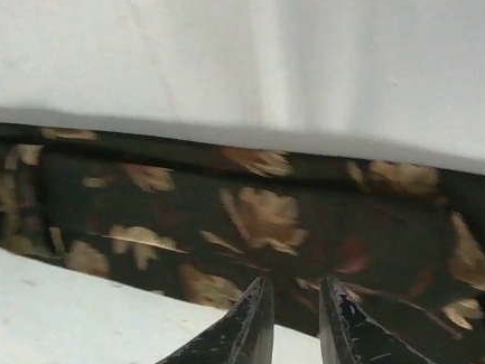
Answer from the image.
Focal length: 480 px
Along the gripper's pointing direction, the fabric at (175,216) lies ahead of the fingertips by 42 millimeters.
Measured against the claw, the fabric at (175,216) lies left.
